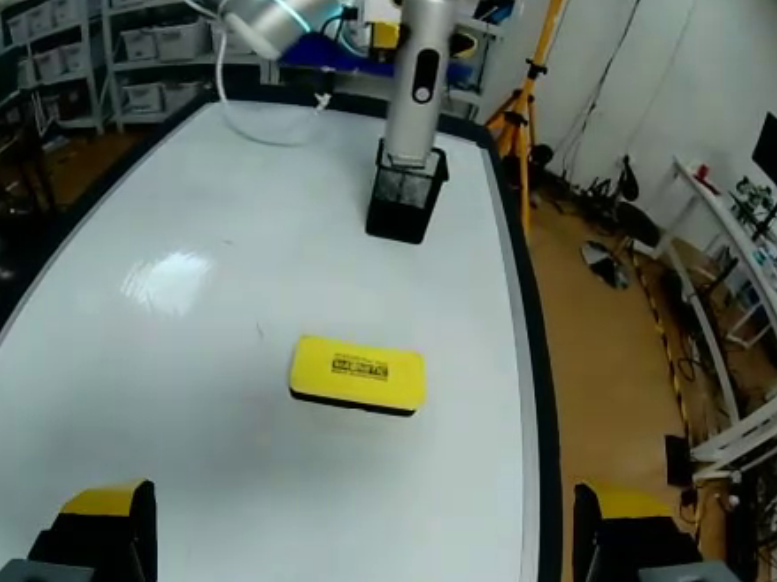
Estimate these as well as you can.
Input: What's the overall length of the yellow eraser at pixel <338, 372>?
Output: Probably 4.2 in.
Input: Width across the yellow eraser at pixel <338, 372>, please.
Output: Maybe 2.1 in.
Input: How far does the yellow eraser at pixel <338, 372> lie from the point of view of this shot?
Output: Estimated at 11.7 in.
